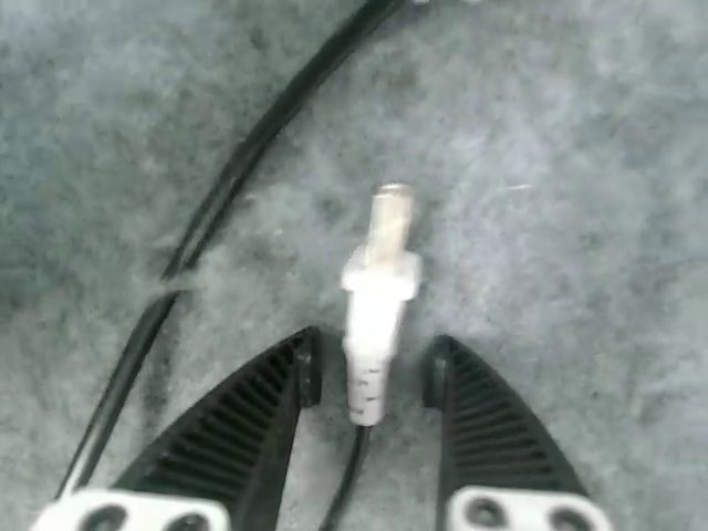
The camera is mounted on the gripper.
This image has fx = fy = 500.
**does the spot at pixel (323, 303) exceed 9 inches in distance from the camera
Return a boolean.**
false

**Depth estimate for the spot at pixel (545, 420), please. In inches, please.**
Along the camera's viewing axis, the spot at pixel (545, 420) is 4.7 inches out.

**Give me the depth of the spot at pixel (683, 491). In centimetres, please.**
The spot at pixel (683, 491) has a depth from the camera of 12.4 centimetres.

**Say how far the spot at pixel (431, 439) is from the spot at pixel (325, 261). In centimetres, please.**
The distance of the spot at pixel (431, 439) from the spot at pixel (325, 261) is about 5.0 centimetres.

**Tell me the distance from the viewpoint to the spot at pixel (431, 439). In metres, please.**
The distance from the camera to the spot at pixel (431, 439) is 0.120 metres.

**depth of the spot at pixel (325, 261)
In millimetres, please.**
The camera is separated from the spot at pixel (325, 261) by 111 millimetres.

